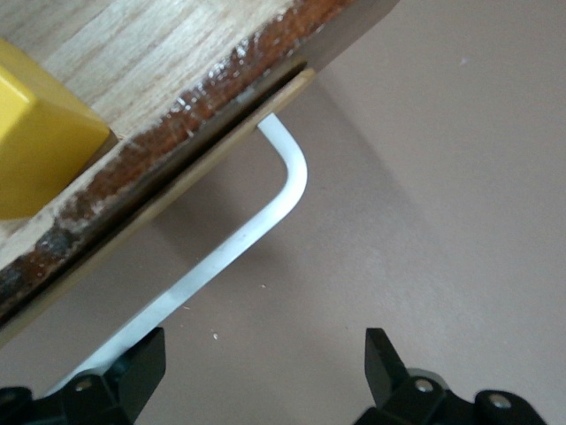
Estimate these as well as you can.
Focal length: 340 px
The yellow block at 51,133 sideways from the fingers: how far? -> Left: 9.9 cm
